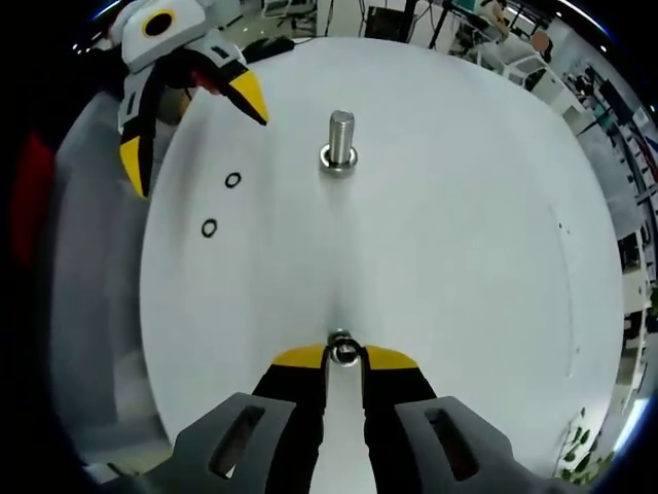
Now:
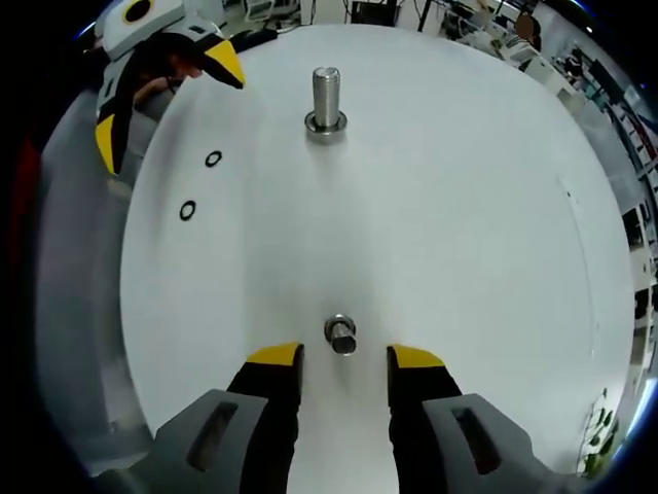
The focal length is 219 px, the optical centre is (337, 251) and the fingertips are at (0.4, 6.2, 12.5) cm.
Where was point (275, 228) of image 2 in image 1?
[289, 253]
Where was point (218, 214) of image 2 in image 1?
[236, 233]
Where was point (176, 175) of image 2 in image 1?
[196, 190]
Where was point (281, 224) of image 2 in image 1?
[294, 250]
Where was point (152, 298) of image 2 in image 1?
[172, 304]
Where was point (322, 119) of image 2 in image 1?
[335, 157]
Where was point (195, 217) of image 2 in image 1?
[216, 235]
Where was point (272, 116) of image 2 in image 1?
[288, 142]
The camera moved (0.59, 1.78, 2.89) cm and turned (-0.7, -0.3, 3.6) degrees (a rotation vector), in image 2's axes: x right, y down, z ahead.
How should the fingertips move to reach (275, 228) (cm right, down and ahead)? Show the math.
In image 1: (289, 253)
Lens distortion: small
With the camera's turn undone = (289, 253) rotated by (0.7, 0.3, -3.6) degrees = (290, 253)
Disparity in y = 253 - 228 = 25 px
Pixels from centre = 253 - 251 = 2 px
Depth = (focal length × move down - pixels from centre × move ahead) / disparity = (219 × 1.78 - 2 × 2.89) / 25 = (389.82 - 5.78) / 25 = 384.04 / 25 = 15.4 cm
Right of the camera ≈ -4.5 cm
Down from the camera ≈ -1.7 cm
Offset = (right, down, depth) - fingertips = (-4.5, -1.7, 15.4) - (0.4, 6.2, 12.5) = (-4.9, -7.9, 2.9) cm
Between the fingers? no
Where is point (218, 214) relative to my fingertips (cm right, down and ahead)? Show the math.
In image 1: (236, 233)
Lens distortion: too large to triangulate
Depth ≈ 15.3 cm
Right of the camera ≈ -9.4 cm
Down from the camera ≈ -2.9 cm
Offset = (right, down, depth) - fingertips = (-9.4, -2.9, 15.3) - (0.4, 6.2, 12.5) = (-9.8, -9.1, 2.8) cm
Between the fingers? no
